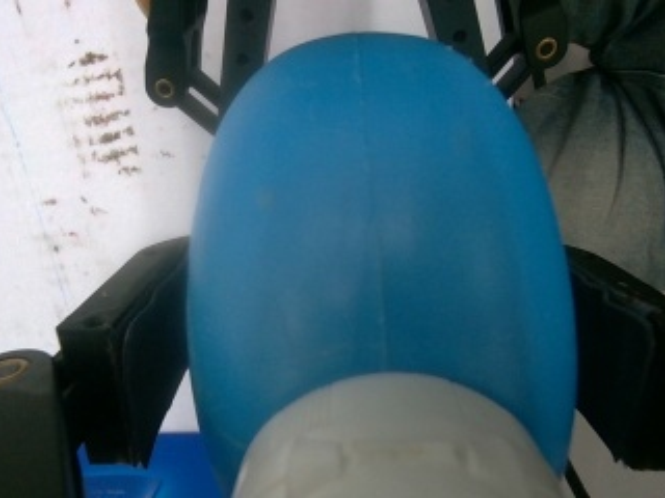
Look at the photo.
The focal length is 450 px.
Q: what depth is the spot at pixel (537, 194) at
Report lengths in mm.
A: Approx. 74 millimeters.
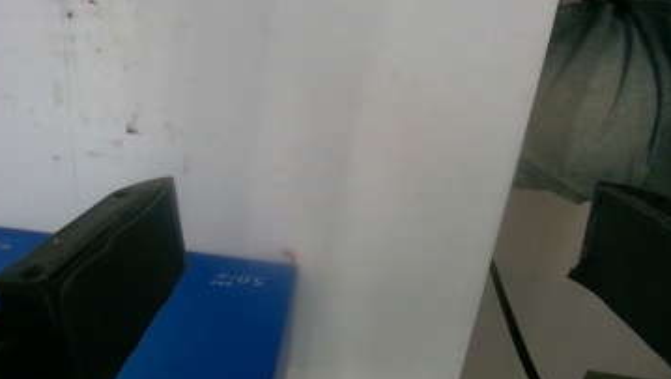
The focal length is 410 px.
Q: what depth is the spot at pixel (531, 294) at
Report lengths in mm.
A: Approx. 1072 millimeters.
